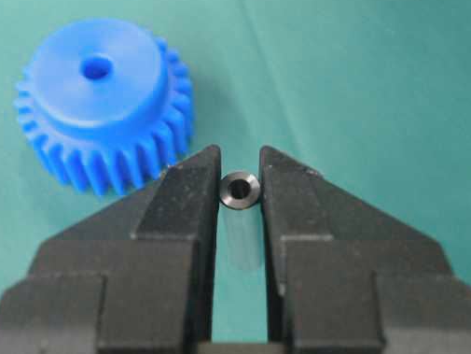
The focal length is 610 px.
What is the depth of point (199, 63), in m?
0.324
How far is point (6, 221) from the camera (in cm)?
27.4
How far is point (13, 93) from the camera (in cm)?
31.2
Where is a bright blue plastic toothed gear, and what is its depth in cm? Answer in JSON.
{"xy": [104, 102], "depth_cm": 25.6}
